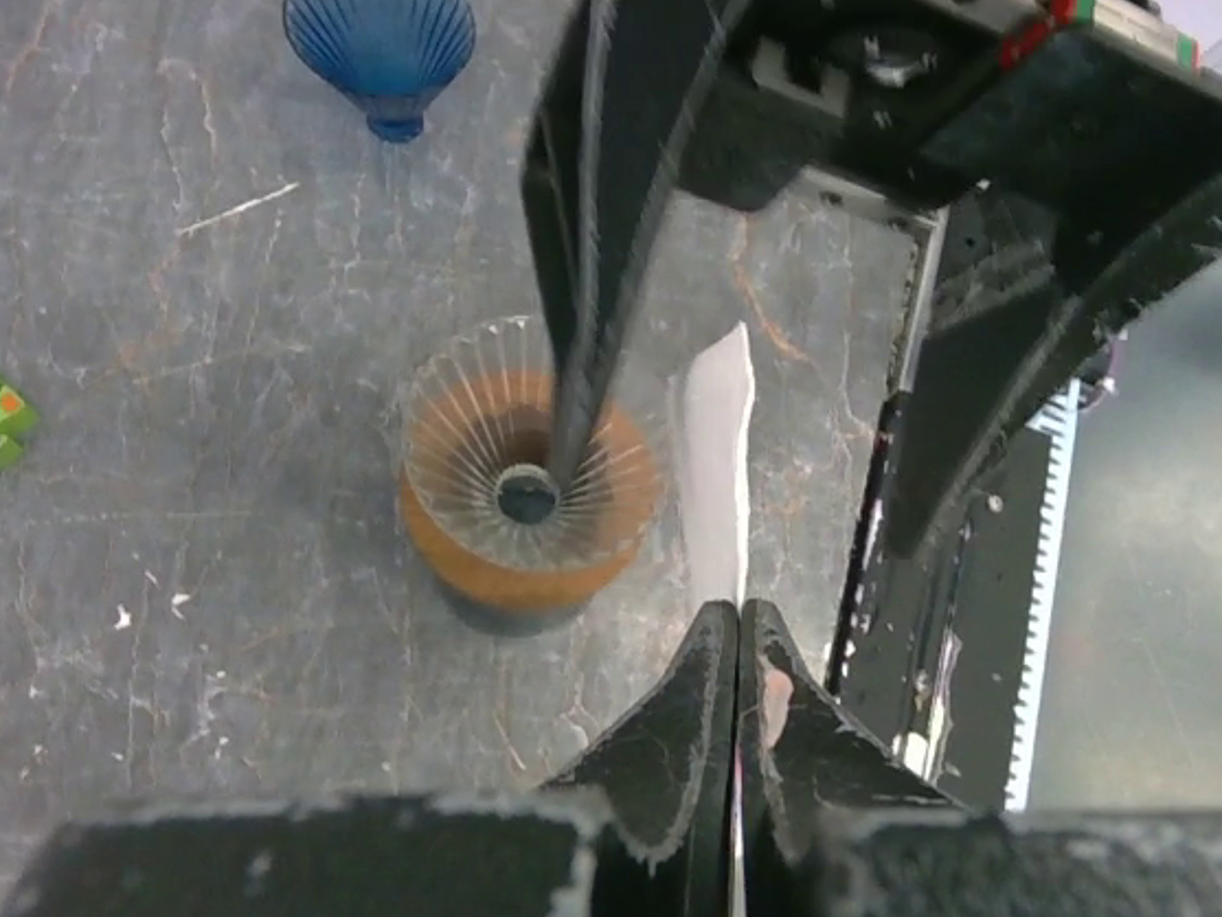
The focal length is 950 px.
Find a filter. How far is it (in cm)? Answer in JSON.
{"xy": [525, 542], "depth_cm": 36.9}
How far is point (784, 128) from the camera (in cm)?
20.3
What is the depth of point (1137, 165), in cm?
19.0
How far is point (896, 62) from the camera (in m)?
0.189
